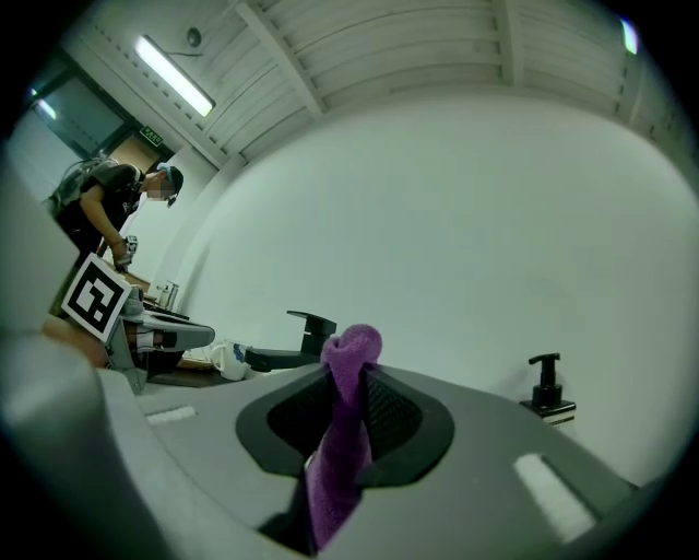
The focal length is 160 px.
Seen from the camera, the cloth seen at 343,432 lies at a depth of 92 mm.
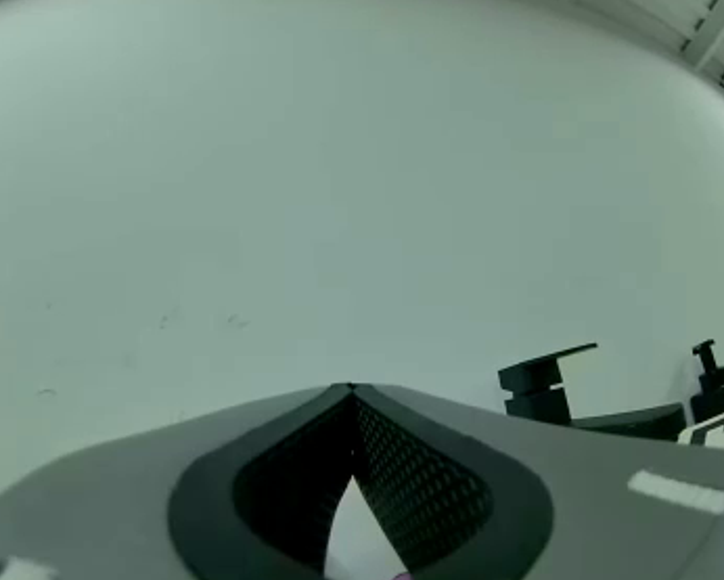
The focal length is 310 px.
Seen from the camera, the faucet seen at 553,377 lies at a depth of 256 mm.
